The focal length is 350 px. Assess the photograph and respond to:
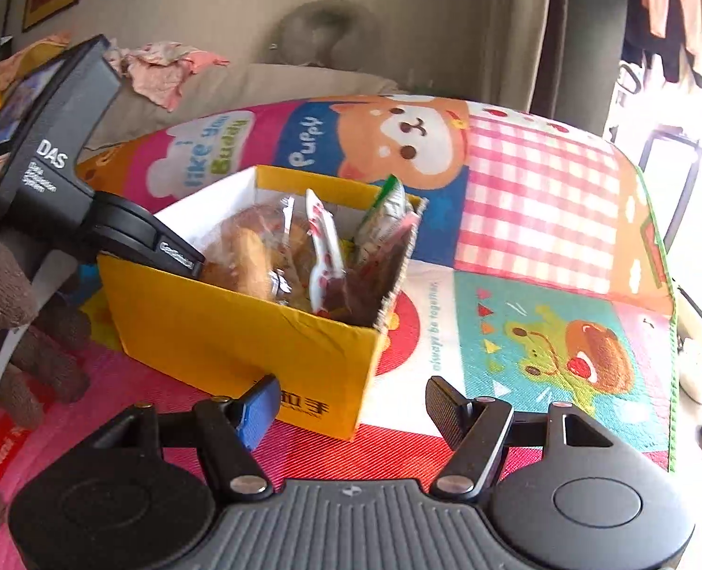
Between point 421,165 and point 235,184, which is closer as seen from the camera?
point 235,184

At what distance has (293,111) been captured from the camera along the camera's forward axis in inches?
14.46

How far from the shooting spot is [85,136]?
0.107m

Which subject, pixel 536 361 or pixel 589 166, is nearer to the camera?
pixel 536 361

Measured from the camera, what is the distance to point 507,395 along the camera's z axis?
214 mm

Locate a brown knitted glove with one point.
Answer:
(1, 288)

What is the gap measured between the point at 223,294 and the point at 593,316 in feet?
1.096

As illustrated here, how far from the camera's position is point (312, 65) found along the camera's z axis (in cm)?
94.7

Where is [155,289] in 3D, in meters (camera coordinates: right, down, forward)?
(-0.097, 0.001, 0.154)

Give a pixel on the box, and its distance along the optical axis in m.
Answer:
(235,330), 0.151 m

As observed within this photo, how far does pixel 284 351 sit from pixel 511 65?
732 mm

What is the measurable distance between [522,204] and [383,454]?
27.6cm

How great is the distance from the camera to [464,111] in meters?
0.358

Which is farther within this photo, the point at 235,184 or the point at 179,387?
the point at 235,184

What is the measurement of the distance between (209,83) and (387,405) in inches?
43.13

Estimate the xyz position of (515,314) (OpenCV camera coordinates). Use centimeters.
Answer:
(14.5, 2.5, 28.5)

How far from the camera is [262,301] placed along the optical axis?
0.140m

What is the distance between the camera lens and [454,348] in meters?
0.249

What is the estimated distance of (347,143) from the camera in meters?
0.342
